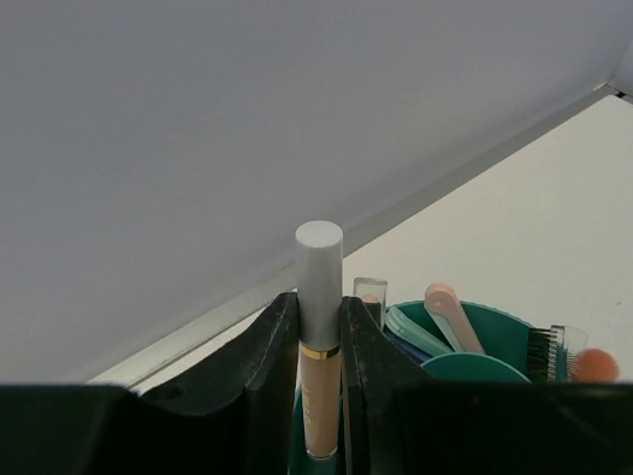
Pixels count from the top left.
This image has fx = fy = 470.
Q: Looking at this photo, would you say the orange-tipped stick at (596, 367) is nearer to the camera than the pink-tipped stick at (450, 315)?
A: Yes.
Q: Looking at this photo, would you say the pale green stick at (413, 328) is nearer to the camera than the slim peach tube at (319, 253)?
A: No.
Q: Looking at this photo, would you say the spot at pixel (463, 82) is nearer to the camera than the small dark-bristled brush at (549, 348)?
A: No.
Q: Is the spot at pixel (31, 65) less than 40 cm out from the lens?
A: Yes.
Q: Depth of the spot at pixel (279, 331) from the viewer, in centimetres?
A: Around 11.1 cm.
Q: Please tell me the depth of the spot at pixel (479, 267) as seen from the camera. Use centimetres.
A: I'd estimate 37.4 cm.
